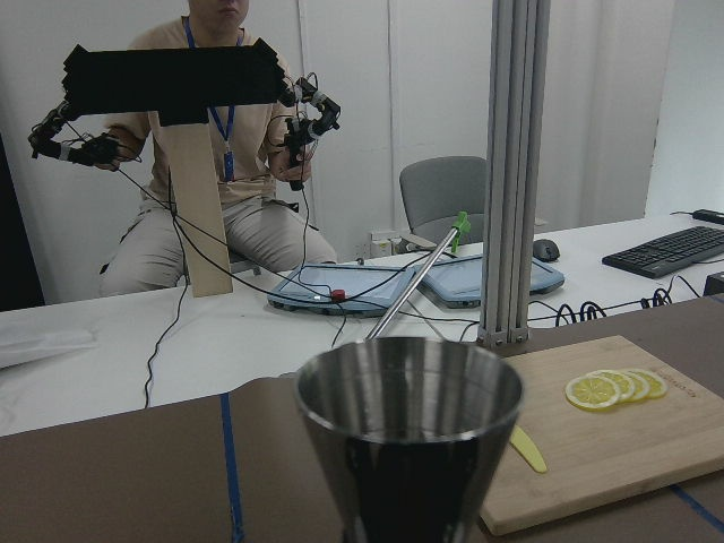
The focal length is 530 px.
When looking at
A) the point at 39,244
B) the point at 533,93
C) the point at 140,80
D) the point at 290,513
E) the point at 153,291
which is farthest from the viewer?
the point at 39,244

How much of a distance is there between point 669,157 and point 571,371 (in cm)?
204.7

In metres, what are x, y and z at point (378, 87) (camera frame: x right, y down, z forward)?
(0.076, -0.898, 2.528)

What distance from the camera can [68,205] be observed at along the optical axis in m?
2.254

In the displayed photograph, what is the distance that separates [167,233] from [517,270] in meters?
1.087

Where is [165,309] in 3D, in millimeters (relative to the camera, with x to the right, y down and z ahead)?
(-446, 79, 1192)

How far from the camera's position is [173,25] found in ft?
4.970

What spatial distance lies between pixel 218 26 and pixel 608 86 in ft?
6.033

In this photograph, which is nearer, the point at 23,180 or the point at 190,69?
the point at 190,69

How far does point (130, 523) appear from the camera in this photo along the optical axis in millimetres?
485

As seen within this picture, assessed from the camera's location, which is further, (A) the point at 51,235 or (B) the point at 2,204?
(A) the point at 51,235

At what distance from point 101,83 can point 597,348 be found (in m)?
1.022

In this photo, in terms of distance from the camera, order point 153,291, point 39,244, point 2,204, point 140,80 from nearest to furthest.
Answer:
point 140,80
point 153,291
point 2,204
point 39,244

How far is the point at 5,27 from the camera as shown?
1.985 metres

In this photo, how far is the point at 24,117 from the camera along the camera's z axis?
6.884ft

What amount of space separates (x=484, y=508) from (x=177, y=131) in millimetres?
969

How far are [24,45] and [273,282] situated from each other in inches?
62.71

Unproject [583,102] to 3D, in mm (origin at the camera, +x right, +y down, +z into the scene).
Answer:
(1062, -829, 2531)

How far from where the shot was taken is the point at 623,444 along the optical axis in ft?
1.741

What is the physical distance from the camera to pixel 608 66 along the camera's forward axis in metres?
2.413

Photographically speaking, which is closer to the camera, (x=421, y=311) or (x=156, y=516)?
(x=156, y=516)

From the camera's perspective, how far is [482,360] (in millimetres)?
288

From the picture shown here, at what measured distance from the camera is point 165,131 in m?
1.109
